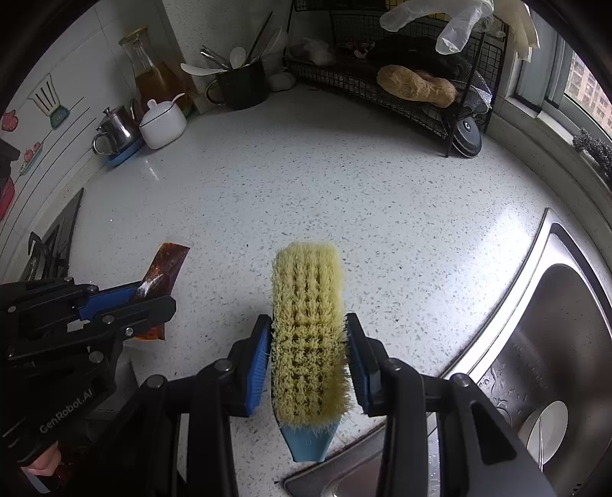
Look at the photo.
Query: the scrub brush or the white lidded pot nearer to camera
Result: The scrub brush is closer.
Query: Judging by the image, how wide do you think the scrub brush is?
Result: Roughly 33 millimeters.
